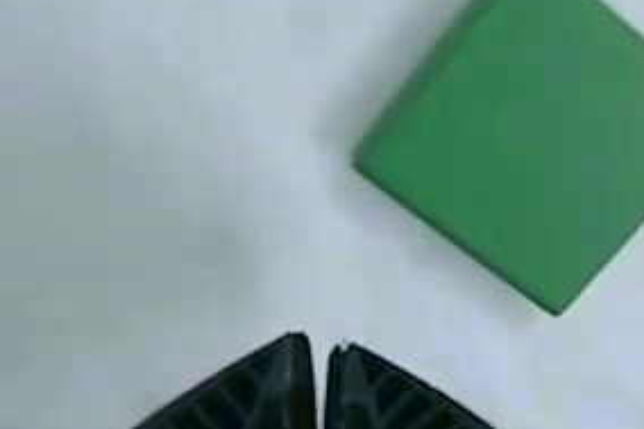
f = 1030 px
the green square span across ... 0.037 metres
